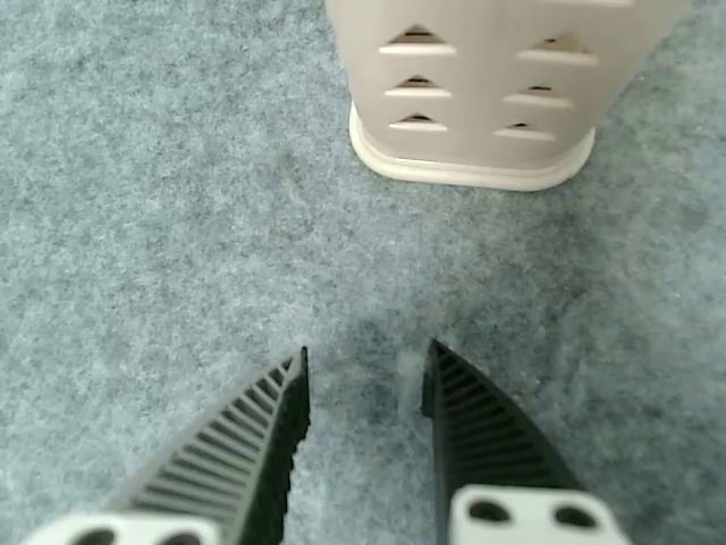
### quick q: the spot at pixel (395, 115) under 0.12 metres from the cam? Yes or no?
Yes

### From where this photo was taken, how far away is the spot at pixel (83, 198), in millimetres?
127 millimetres

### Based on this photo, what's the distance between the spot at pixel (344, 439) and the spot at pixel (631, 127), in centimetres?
9 centimetres

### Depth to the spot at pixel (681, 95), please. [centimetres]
12 centimetres

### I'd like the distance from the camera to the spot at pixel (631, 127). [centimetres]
12 centimetres

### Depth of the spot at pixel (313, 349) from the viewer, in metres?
0.12 metres

